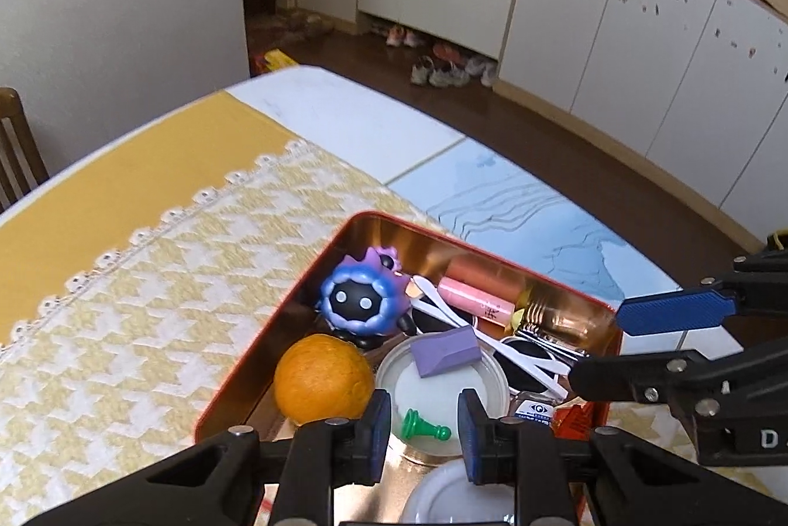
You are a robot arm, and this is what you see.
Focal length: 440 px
The yellow-and-white houndstooth tablecloth at [107, 349] lies at roughly 25 cm from the camera.
From the image, the width of the purple wedge-shaped block at [446, 353] is estimated at 2 cm.
Taking its longest dimension, the purple wedge-shaped block at [446, 353] measures about 4 cm.
Of the white round lid at [446, 391] and the round orange fruit at [324, 380], the more remote from the camera is the white round lid.
The camera is separated from the small green plastic pawn at [414, 423] by 22 cm.
In the real scene, the white round lid at [446, 391] and the purple wedge-shaped block at [446, 353] are separated by 2 cm, point to point.
